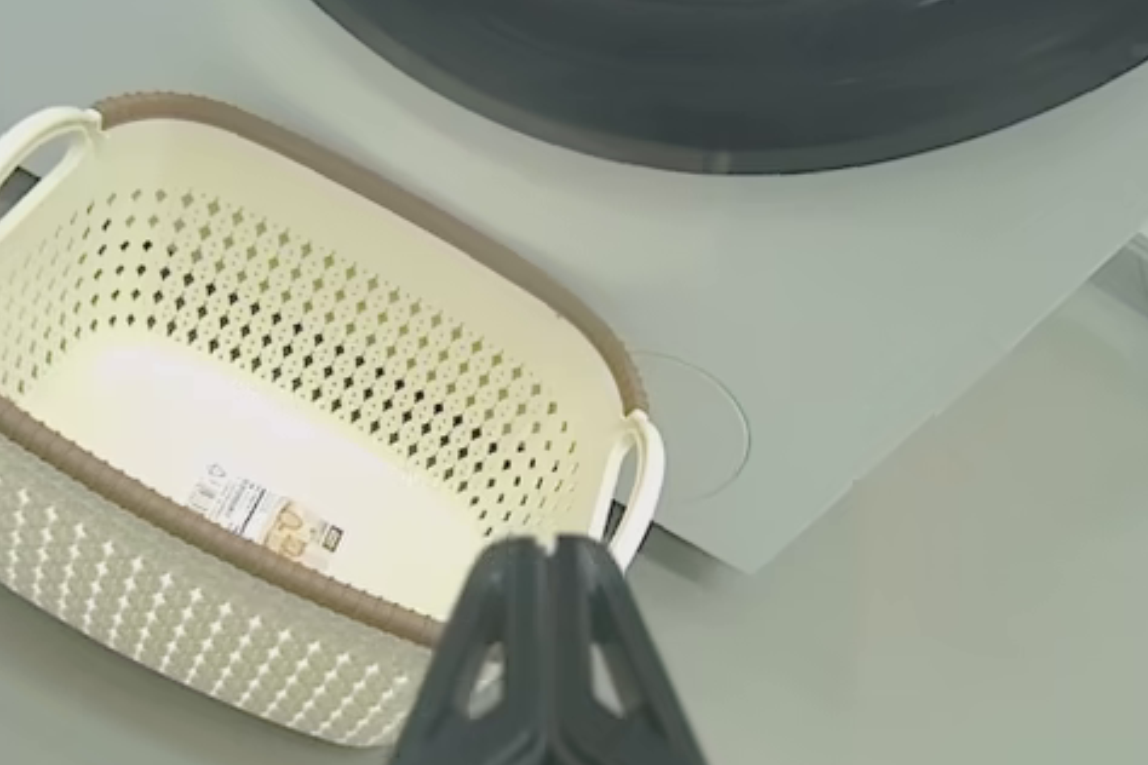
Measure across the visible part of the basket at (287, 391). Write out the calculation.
Real span ≈ 25.4 cm
Opposite edges: (151, 665), (391, 184)
Span in pixels = √((391 − 151)² + (665 − 184)²) = 538 px
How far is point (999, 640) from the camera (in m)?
0.813
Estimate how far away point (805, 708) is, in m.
0.689
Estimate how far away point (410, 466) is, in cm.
65.6
